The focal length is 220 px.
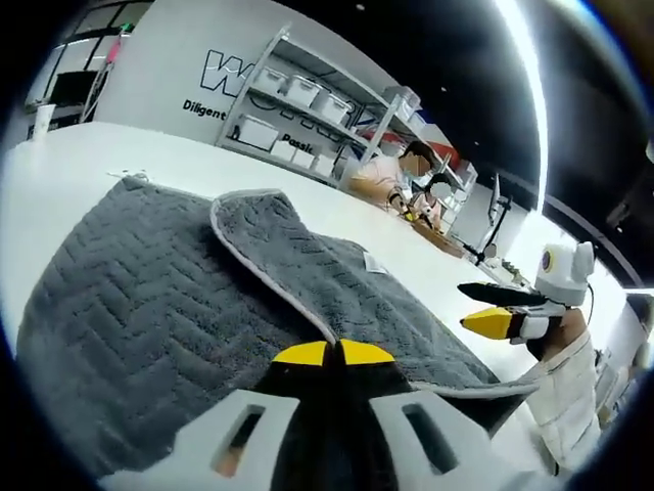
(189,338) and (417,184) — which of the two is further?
(417,184)

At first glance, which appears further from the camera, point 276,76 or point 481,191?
point 481,191

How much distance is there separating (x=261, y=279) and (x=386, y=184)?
1313 millimetres

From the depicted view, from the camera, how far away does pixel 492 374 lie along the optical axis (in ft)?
0.532

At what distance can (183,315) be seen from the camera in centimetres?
9.2

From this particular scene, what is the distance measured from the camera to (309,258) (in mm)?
201

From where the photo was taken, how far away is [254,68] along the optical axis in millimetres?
1265

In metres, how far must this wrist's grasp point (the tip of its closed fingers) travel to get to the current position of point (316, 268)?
0.079

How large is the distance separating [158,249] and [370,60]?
334.9 centimetres

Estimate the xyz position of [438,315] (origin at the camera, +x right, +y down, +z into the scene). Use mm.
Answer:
(150, 97, 264)

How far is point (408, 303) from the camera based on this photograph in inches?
9.34

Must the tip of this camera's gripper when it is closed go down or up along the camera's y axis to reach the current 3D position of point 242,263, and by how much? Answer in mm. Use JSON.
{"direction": "up", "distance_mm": 38}

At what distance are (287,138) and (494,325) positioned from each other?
2722 mm

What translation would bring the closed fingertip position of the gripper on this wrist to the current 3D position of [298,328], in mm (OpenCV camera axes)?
(-18, 3, 7)

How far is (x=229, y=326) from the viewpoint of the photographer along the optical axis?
0.105 metres

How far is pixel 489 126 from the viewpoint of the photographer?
2.352 metres

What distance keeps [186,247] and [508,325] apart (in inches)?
10.86

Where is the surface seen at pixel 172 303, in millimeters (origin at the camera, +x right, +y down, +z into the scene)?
(-88, 32, 93)

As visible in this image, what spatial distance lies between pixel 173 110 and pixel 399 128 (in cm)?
290.4

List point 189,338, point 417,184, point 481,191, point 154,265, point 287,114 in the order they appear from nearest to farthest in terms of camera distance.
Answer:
point 189,338
point 154,265
point 287,114
point 417,184
point 481,191

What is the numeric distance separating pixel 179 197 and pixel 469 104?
357.3 centimetres

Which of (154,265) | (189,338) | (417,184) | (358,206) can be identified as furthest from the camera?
(417,184)

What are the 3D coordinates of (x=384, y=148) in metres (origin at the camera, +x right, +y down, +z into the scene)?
(0.756, -1.366, 2.780)

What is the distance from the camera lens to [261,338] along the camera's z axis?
0.360ft

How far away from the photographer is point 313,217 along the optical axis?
40.2cm

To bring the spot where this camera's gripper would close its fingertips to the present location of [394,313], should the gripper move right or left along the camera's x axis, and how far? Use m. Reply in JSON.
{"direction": "right", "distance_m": 0.061}

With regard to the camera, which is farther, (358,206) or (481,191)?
(481,191)
